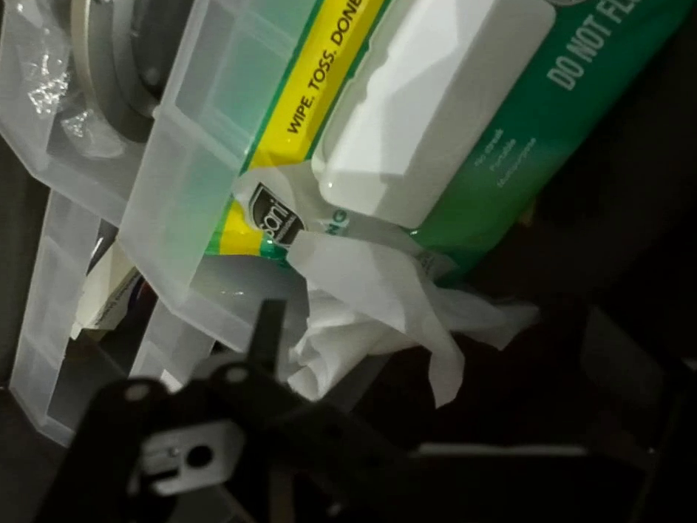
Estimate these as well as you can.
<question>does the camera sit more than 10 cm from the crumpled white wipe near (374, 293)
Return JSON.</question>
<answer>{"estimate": true}</answer>
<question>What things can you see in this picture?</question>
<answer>I can see a green and yellow pack of wipes with a white lid, a crumpled white wipe or tissue, translucent plastic bins and part of a dark gripper.</answer>
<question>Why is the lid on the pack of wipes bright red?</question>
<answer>The lid on the pack isn't red; it is white.</answer>
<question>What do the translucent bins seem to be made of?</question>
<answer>Translucent plastic</answer>
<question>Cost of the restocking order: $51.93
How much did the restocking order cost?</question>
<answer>The restocking order cost $51.93.</answer>
